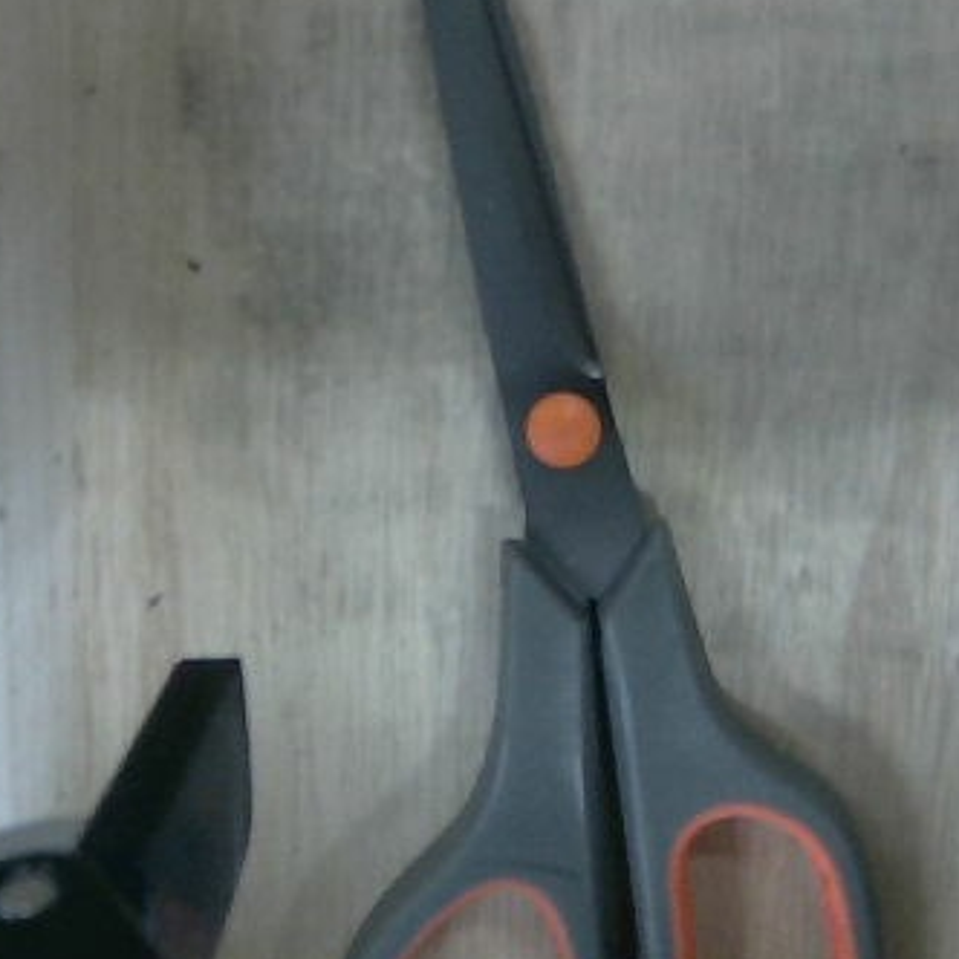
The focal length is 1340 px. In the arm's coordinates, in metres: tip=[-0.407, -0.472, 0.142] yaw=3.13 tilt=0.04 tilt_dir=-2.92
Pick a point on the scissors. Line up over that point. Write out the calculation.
Scissors: pixel (622, 752)
Where the gripper would land: (610, 743)
Error right in the picture ~ 0.001 m
Error up in the picture ~ -0.001 m
Picture right, in the arm's axes = (cos(yaw), sin(yaw)) = (cos(3.13), sin(3.13)) = (-1.000, 0.012)
Picture up, in the arm's axes = (-sin(yaw), cos(yaw)) = (-0.012, -1.000)
Move = error right * picture right + error up * picture up = 0.001 * (-1.000, 0.012) + (-0.001) * (-0.012, -1.000) = (-0.001, 0.001) m
Target = tip + move = (-0.407, -0.472) + (-0.001, 0.001) = (-0.408, -0.471) m
Distance to move = sqrt((-0.001)**2 + 0.001**2) = 0.001 m
Lined up to begin with (within 0.02 m)? 0.001 < 0.02, so yes
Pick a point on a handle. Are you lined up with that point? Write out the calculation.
Handle: pixel (700, 769)
Where the gripper would land: (610, 743)
Error right in the picture ~ 0.011 m
Error up in the picture ~ -0.003 m
Picture right, in the arm's axes = (cos(yaw), sin(yaw)) = (cos(3.13), sin(3.13)) = (-1.000, 0.012)
Picture up, in the arm's axes = (-sin(yaw), cos(yaw)) = (-0.012, -1.000)
Move = error right * picture right + error up * picture up = 0.011 * (-1.000, 0.012) + (-0.003) * (-0.012, -1.000) = (-0.011, 0.003) m
Target = tip + move = (-0.407, -0.472) + (-0.011, 0.003) = (-0.418, -0.469) m
Distance to move = sqrt((-0.011)**2 + 0.003**2) = 0.011 m
Lined up (within 0.02 m)? 0.011 < 0.02, so yes
